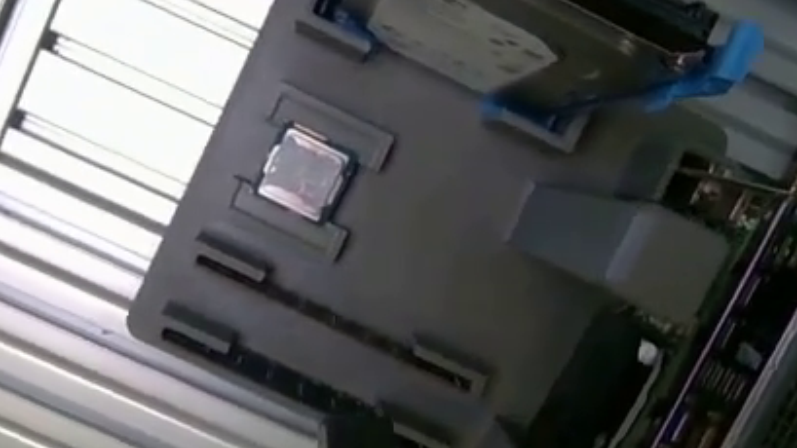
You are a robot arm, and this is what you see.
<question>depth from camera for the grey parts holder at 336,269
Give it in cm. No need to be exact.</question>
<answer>36 cm</answer>
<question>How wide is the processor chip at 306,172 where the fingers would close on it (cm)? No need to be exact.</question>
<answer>3 cm</answer>
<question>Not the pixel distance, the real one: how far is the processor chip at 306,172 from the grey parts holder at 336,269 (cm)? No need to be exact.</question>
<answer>5 cm</answer>
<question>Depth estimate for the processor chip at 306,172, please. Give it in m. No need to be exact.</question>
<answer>0.34 m</answer>
